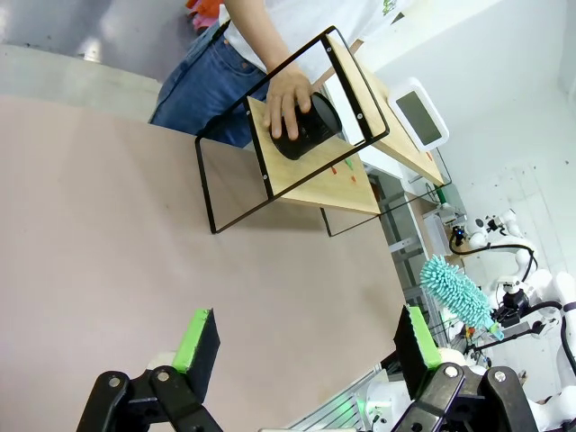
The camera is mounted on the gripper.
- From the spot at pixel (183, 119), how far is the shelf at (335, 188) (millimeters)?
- About 449 mm, straight-line.
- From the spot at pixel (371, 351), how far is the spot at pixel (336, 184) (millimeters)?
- About 511 mm, straight-line.
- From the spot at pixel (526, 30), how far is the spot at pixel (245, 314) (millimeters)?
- About 3504 mm, straight-line.
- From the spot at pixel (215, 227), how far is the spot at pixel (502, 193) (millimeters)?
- About 3688 mm, straight-line.
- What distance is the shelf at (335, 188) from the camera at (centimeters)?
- Roughly 65.5 cm.
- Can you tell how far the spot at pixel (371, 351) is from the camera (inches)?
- Its depth is about 34.7 in.
